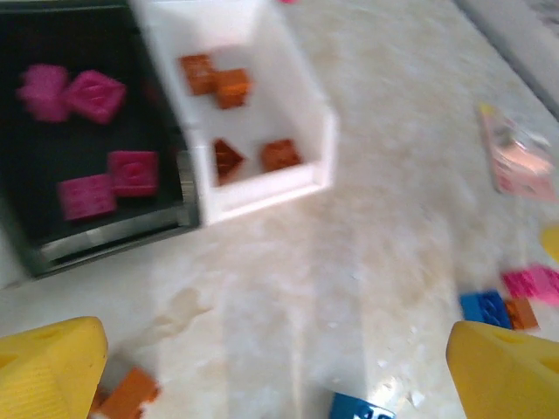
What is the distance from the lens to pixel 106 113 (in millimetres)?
284

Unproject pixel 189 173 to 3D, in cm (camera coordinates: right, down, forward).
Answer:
(-5.8, -2.7, 23.9)

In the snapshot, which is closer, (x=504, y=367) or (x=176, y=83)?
(x=504, y=367)

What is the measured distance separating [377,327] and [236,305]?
131mm

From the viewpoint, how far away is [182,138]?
0.23 m

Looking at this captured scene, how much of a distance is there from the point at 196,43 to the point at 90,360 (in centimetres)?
30.5

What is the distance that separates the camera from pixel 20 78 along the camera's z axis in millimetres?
276

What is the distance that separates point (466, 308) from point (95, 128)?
0.38 meters

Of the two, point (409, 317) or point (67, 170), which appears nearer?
point (67, 170)

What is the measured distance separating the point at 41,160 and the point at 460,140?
1.489 feet

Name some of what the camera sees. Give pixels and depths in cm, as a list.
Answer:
- blue brick [358, 406]: 24.3 cm
- black bin [105, 236]: 23.4 cm
- orange brick [127, 393]: 21.2 cm

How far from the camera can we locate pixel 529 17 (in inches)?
21.00

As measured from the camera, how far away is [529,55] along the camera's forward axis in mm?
555

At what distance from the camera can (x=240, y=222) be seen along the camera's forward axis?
1.011ft

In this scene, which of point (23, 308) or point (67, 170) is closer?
point (23, 308)

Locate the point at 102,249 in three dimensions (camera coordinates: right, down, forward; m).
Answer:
(-0.118, 0.025, 0.235)

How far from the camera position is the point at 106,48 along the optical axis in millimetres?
282

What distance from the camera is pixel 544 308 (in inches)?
14.65
